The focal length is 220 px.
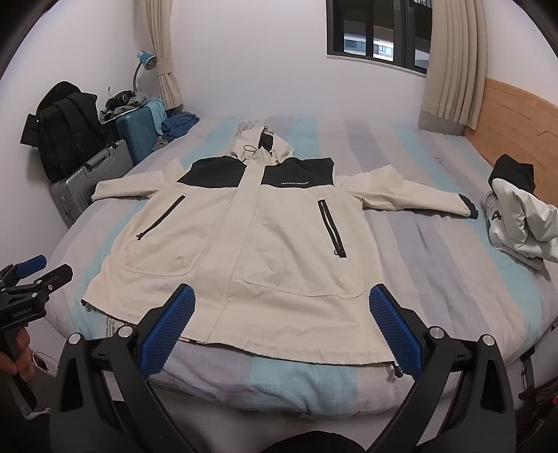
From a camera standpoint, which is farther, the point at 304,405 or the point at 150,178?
the point at 150,178

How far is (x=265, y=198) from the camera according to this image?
1.708ft

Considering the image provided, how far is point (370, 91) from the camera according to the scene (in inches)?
41.00

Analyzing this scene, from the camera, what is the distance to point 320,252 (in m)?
0.388

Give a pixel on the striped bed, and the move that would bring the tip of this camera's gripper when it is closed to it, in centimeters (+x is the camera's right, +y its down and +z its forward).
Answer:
(435,265), offset (31.4, 4.1, 23.4)

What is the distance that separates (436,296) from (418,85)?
134.4 centimetres

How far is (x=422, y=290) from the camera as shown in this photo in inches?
12.73

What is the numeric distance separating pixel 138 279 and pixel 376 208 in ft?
1.825

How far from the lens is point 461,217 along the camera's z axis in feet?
1.574

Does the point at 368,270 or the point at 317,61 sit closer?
the point at 368,270

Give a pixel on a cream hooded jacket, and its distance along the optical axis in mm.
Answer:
(265, 244), 404 mm

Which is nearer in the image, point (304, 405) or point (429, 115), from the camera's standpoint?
point (304, 405)

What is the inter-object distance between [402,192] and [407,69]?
1042mm

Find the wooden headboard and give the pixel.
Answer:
(516, 118)

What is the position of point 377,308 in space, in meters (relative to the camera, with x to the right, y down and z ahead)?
(0.049, 0.042, 0.100)

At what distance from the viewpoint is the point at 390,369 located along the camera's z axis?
22.3cm

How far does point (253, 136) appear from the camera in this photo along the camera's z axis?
838 mm

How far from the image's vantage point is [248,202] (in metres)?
0.514

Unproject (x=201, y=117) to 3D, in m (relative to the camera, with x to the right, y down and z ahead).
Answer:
(-0.554, -0.733, 1.222)

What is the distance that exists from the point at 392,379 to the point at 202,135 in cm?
123.6
